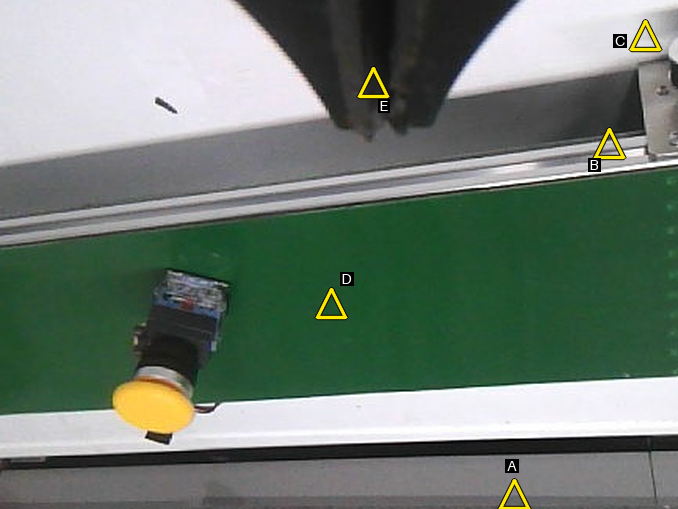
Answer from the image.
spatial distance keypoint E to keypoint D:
0.305 m
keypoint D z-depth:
0.407 m
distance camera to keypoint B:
0.325 m
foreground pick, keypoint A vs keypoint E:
keypoint E
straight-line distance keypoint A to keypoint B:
0.346 m
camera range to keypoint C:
0.343 m
